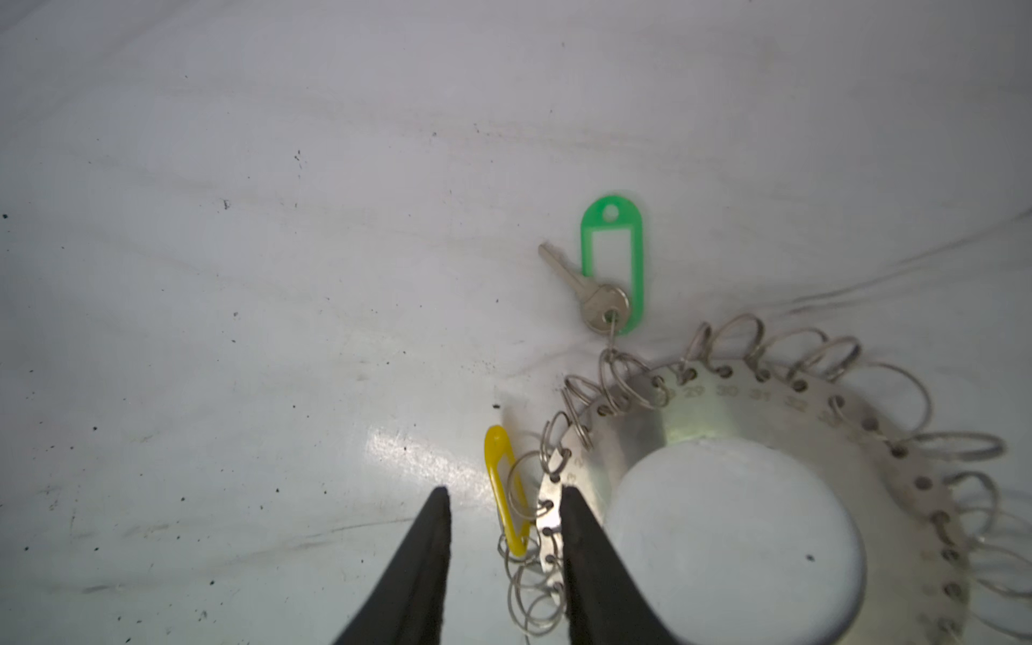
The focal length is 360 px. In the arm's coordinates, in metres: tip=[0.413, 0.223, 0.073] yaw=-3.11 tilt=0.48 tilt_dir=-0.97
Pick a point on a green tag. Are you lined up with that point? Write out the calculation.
Green tag: pixel (611, 267)
Going straight down, the gripper lands at: (536, 422)
Gap right in the image: about 0.030 m
Gap up in the image: about 0.061 m
Image right, in the arm's axes = (cos(yaw), sin(yaw)) = (cos(-3.11), sin(-3.11)) = (-1.000, -0.032)
Image up, in the arm's axes = (-sin(yaw), cos(yaw)) = (0.032, -1.000)
Move = gap right * image right + gap up * image up = 0.030 * (-1.000, -0.032) + 0.061 * (0.032, -1.000) = (-0.028, -0.062) m
Goal = tip + move = (0.413, 0.223) + (-0.028, -0.062) = (0.385, 0.161) m
Length of the move = sqrt((-0.028)^2 + (-0.062)^2) = 0.068 m
Lined up (within 0.02 m)? 0.068 >= 0.02, so no
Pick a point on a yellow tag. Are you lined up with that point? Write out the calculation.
Yellow tag: pixel (506, 491)
Going straight down, the gripper lands at: (536, 422)
Gap right in the image: about -0.011 m
Gap up in the image: about -0.026 m
Image right, in the arm's axes = (cos(yaw), sin(yaw)) = (cos(-3.11), sin(-3.11)) = (-1.000, -0.032)
Image up, in the arm's axes = (-sin(yaw), cos(yaw)) = (0.032, -1.000)
Move = gap right * image right + gap up * image up = -0.011 * (-1.000, -0.032) + (-0.026) * (0.032, -1.000) = (0.010, 0.026) m
Goal = tip + move = (0.413, 0.223) + (0.010, 0.026) = (0.423, 0.249) m
Length of the move = sqrt(0.010^2 + 0.026^2) = 0.028 m
Lined up (within 0.02 m)? 0.028 >= 0.02, so no
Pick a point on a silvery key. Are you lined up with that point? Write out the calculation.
Silvery key: pixel (589, 291)
Going straight down, the gripper lands at: (536, 422)
Gap right in the image: about 0.022 m
Gap up in the image: about 0.052 m
Image right, in the arm's axes = (cos(yaw), sin(yaw)) = (cos(-3.11), sin(-3.11)) = (-1.000, -0.032)
Image up, in the arm's axes = (-sin(yaw), cos(yaw)) = (0.032, -1.000)
Move = gap right * image right + gap up * image up = 0.022 * (-1.000, -0.032) + 0.052 * (0.032, -1.000) = (-0.020, -0.053) m
Goal = tip + move = (0.413, 0.223) + (-0.020, -0.053) = (0.393, 0.170) m
Length of the move = sqrt((-0.020)^2 + (-0.053)^2) = 0.057 m
Lined up (within 0.02 m)? 0.057 >= 0.02, so no
